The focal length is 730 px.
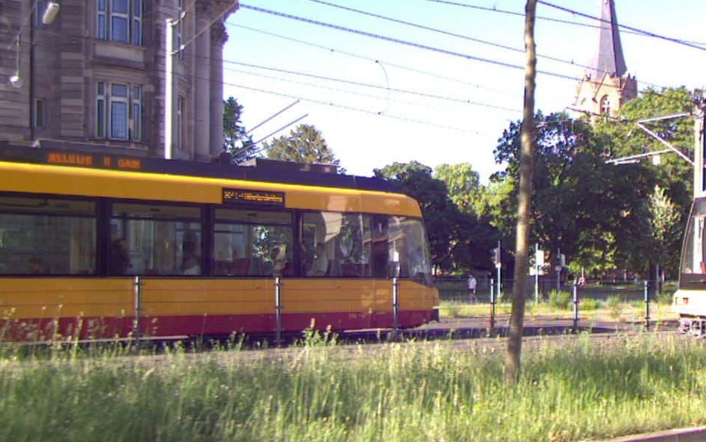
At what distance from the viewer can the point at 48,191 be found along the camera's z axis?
46.5 feet

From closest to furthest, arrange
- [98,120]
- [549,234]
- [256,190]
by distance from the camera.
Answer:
1. [256,190]
2. [98,120]
3. [549,234]

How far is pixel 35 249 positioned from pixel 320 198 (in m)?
5.26

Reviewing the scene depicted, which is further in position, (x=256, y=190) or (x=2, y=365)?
(x=256, y=190)

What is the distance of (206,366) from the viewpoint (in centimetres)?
665

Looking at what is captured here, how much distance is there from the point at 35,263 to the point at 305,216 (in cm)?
489

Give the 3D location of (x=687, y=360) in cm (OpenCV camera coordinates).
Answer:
(372, 148, 795)

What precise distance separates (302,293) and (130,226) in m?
3.41

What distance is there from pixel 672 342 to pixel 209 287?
7903mm

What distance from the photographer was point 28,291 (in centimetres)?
1181

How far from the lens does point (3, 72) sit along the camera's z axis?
32259mm

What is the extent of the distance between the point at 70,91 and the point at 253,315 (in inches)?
987

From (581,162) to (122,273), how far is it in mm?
43619

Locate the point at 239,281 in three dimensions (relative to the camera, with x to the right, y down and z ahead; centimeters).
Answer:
(-207, 107, 1357)

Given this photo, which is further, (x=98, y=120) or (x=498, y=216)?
(x=498, y=216)

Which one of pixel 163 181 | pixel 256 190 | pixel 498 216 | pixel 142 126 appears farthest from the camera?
pixel 498 216

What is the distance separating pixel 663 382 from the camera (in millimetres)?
6857

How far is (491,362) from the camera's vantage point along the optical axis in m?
7.46

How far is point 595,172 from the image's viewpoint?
50797 millimetres

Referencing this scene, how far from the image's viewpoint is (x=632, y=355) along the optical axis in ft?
25.9

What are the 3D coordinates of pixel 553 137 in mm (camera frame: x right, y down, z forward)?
(15840, -6341, 57616)

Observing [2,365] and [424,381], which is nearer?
[2,365]

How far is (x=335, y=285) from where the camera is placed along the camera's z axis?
1455 cm
